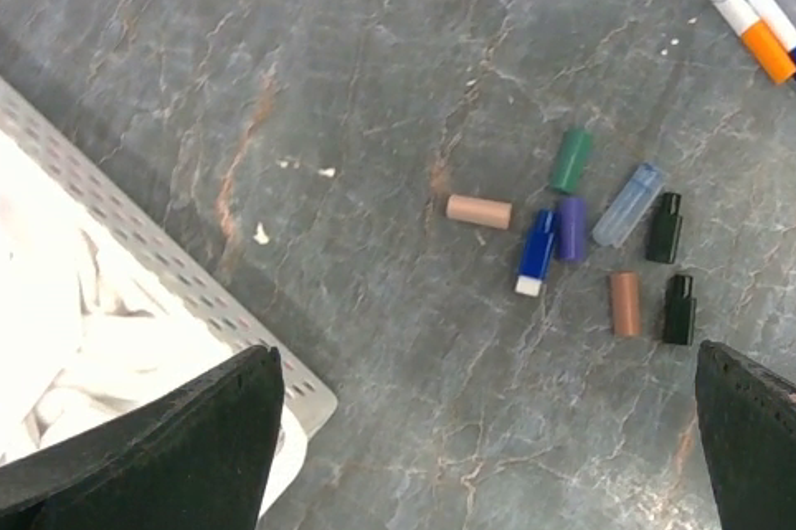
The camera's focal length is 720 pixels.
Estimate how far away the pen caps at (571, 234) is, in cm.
34.9
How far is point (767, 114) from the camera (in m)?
0.346
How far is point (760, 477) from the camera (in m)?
0.111
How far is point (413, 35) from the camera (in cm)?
36.2
